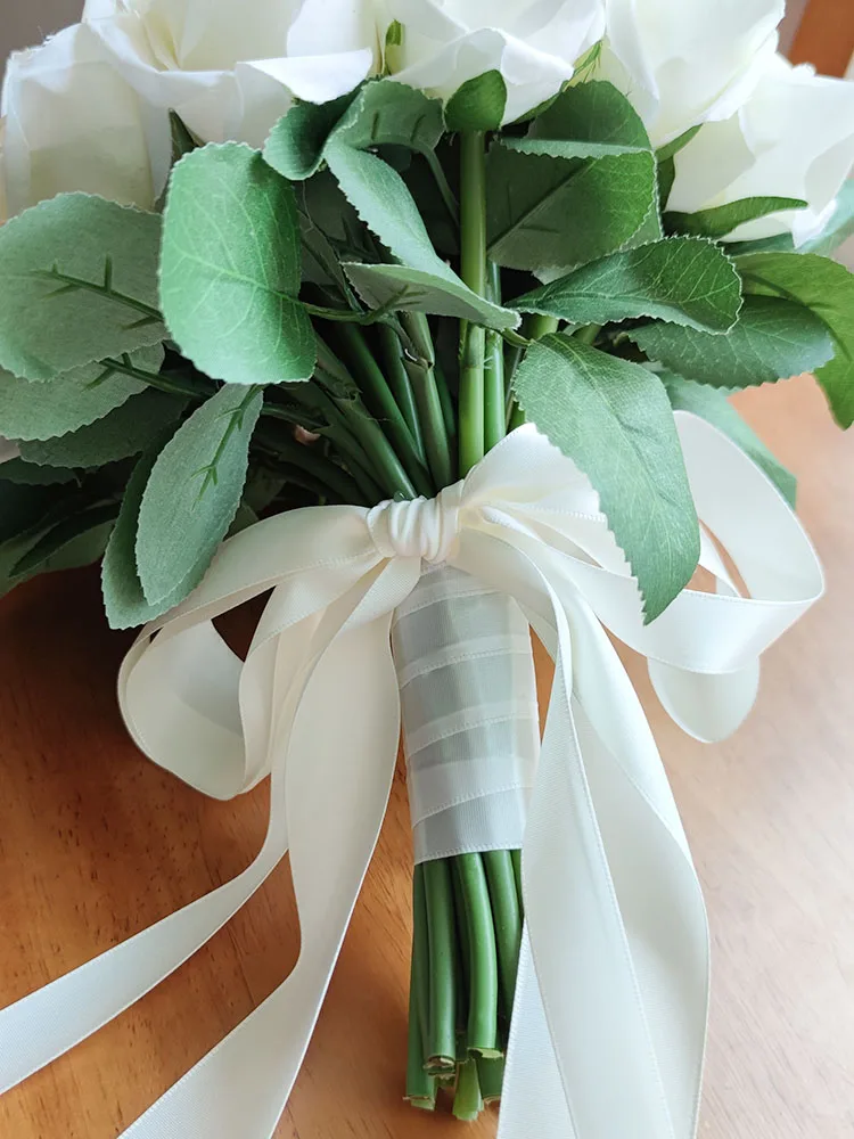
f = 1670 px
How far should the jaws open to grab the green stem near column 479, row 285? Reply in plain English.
For the green stem near column 479, row 285, the width is 0.7 centimetres.

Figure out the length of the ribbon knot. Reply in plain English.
Tip to tip, the ribbon knot measures about 2.5 centimetres.

